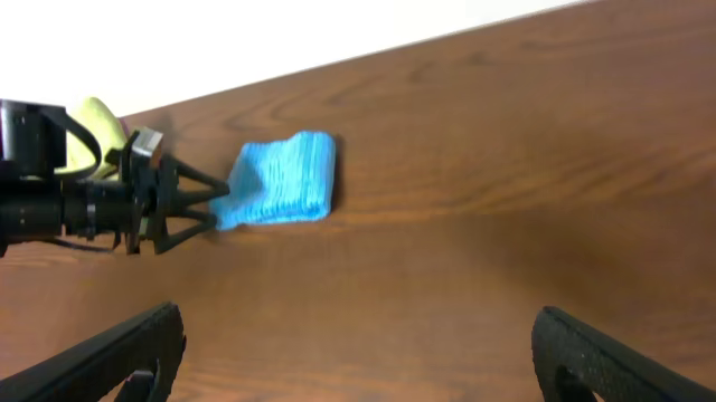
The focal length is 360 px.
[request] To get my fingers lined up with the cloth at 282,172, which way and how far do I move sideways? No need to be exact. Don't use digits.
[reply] ten centimetres left
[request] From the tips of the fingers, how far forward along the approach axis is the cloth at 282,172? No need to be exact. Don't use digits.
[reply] thirty-eight centimetres
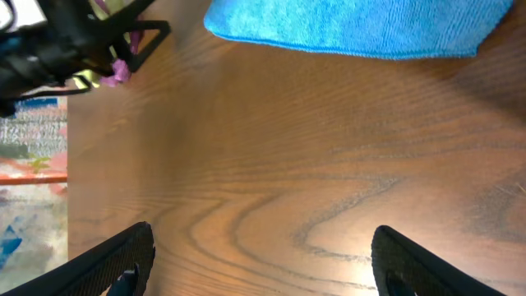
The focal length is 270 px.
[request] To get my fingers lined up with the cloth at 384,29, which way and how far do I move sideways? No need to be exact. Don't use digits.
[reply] nine centimetres right
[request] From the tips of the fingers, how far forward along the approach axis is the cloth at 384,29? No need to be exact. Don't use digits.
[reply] fourteen centimetres
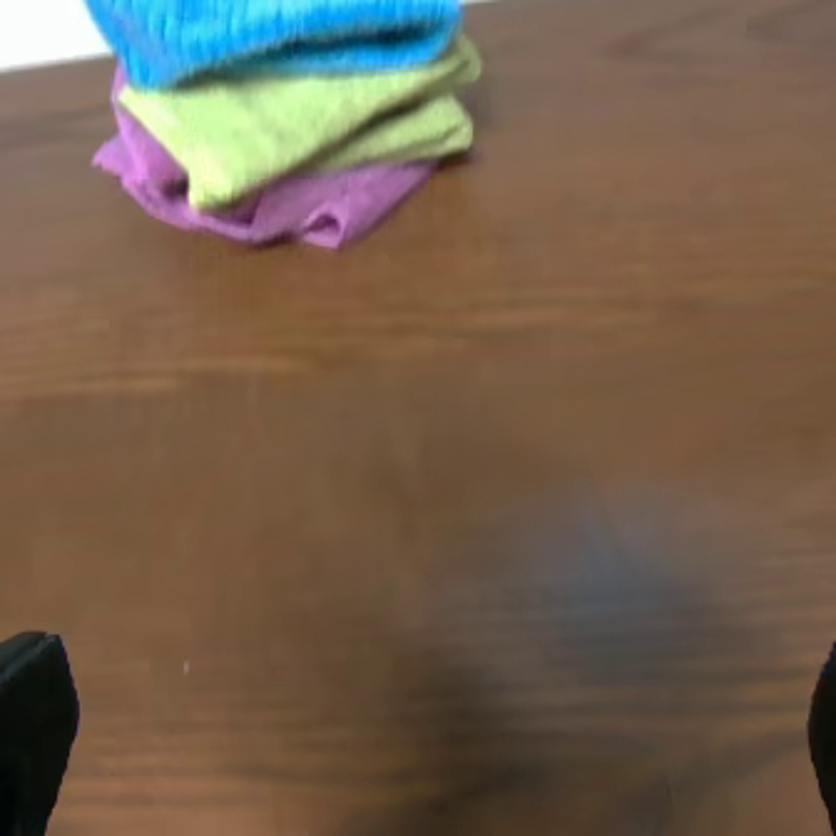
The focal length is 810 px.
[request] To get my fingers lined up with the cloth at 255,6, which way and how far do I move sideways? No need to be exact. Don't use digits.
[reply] eight centimetres left
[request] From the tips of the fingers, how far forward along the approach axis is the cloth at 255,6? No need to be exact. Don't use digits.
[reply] thirty-two centimetres
